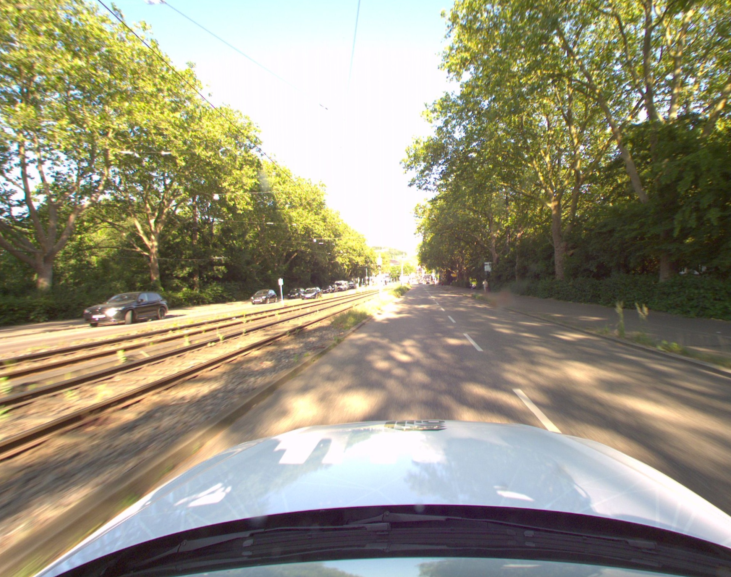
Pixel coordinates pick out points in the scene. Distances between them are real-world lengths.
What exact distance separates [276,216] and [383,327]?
3784cm

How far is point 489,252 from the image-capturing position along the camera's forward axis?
5264 cm

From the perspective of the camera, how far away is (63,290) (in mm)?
25616

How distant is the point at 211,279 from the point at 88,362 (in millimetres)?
37978

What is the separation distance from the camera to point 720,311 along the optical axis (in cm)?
1027

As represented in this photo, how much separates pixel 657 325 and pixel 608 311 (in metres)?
4.79

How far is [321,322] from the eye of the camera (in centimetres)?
1547

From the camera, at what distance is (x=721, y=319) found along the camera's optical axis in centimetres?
1036

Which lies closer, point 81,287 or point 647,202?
point 647,202

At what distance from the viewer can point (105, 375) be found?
696 cm

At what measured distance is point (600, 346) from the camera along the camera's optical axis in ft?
27.5

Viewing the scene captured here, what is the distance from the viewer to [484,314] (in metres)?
18.0

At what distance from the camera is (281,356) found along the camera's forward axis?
26.9ft

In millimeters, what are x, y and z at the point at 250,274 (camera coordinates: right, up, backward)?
(-14894, 1881, -51486)

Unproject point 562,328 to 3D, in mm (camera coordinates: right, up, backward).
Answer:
(6693, -1337, -11861)

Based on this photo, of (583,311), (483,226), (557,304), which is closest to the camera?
(583,311)

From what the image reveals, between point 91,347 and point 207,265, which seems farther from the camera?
point 207,265

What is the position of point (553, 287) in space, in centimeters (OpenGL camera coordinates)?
(1269, 8, -2357)

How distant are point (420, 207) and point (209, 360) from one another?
135 feet

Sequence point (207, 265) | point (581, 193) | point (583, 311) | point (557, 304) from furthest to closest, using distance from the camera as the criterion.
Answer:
point (207, 265) > point (581, 193) > point (557, 304) > point (583, 311)

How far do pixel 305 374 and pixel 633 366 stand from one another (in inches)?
234

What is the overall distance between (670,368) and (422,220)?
1679 inches

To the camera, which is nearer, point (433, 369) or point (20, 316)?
point (433, 369)
